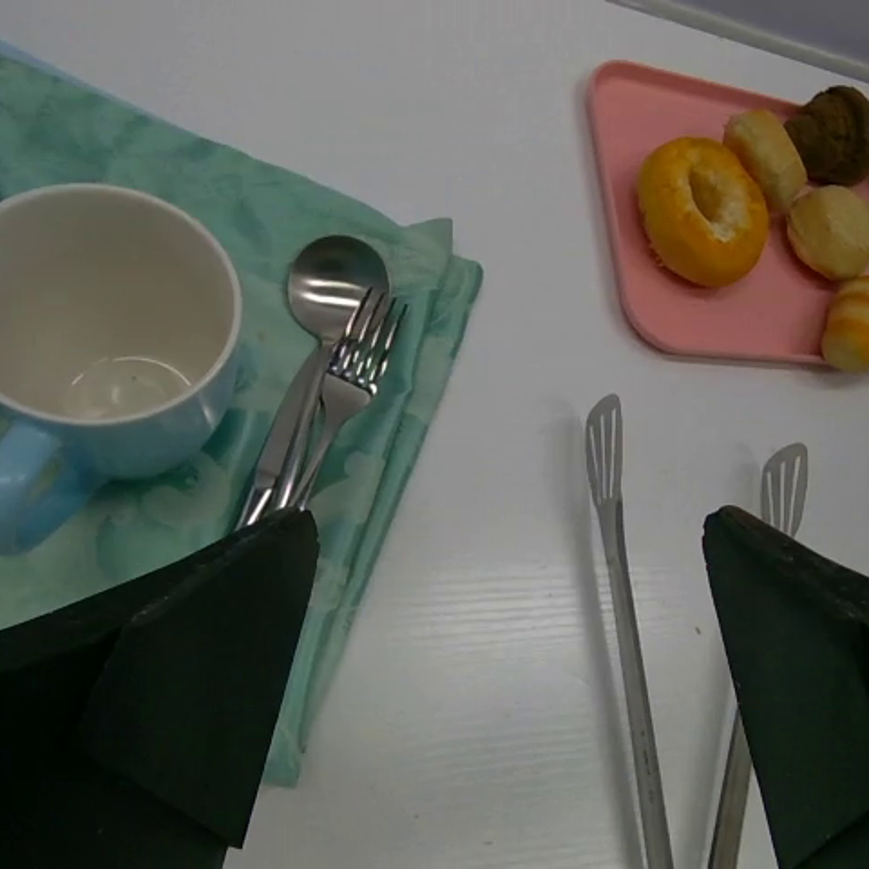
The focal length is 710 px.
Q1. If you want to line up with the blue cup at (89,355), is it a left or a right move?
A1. Left, I think.

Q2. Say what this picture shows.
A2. A white table holds a light blue mug and cutlery on a green patterned cloth, a pink tray of bread-like items, and two long metal utensils, with dark gripper fingers in the foreground.

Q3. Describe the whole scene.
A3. Two dark gripper fingers reach in over a white tabletop. On the left, a light blue mug sits on a green patterned cloth beside a spoon, a fork and a knife. On the right, a pink tray holds several bread-like items, and two long metal utensils with slotted ends lie nearer the camera.

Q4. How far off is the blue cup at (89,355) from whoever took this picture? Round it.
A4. It's 27 centimeters away.

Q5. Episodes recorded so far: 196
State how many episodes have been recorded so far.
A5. 196 episodes.

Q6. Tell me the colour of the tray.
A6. The tray is pink.

